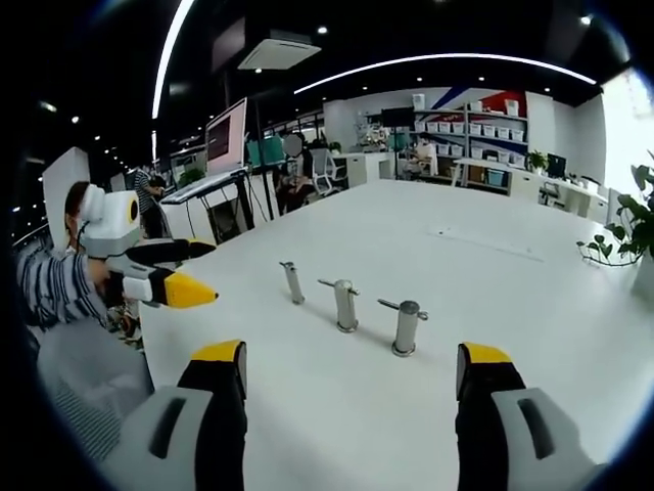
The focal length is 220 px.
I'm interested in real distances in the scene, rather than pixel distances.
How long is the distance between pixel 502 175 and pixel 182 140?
7.334 meters

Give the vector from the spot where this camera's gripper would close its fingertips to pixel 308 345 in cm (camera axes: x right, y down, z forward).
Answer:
(-4.1, 4.8, 10.6)

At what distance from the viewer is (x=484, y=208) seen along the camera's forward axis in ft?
2.041

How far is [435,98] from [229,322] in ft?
20.544

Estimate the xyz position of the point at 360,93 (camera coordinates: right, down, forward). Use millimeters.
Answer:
(554, -4313, 4816)

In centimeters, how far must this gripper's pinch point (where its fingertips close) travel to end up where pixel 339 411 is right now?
8.9

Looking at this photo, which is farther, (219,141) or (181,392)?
(219,141)

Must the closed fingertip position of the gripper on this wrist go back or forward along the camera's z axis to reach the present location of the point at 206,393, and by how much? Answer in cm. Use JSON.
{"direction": "back", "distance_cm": 6.9}

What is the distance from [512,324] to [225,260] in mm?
544

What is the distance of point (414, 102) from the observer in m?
4.355

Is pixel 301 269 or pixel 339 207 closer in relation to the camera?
pixel 301 269

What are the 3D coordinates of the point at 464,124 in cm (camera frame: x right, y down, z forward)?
(289.8, -293.1, 379.9)

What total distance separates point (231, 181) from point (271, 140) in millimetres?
1219

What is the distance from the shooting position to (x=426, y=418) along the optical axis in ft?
0.446

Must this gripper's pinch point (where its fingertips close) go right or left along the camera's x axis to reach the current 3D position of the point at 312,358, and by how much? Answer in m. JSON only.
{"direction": "left", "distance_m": 0.035}

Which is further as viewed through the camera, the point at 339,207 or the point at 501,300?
the point at 339,207

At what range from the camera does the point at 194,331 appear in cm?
24.6

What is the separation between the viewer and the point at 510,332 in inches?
7.66

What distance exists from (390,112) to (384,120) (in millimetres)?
213

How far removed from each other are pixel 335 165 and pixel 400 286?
3.575 m

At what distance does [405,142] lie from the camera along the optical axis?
3.613 metres

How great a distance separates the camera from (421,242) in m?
0.434

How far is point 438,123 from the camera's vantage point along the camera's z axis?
13.959ft

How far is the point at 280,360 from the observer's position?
0.212 m

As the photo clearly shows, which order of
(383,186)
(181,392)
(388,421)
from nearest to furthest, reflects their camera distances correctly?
(181,392) < (388,421) < (383,186)

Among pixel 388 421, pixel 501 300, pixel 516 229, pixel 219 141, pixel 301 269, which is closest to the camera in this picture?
pixel 388 421

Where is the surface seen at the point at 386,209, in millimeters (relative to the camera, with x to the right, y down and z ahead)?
(144, -126, 649)
